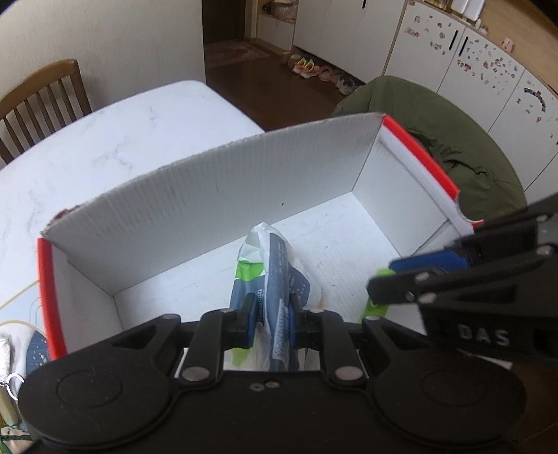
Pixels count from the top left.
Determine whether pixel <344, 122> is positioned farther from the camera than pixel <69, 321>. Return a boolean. true
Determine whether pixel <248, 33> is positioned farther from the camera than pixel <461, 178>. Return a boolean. true
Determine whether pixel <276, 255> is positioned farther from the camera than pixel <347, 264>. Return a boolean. false
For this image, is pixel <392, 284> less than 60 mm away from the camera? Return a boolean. false
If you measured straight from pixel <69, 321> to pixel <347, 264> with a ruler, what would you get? ~229 mm
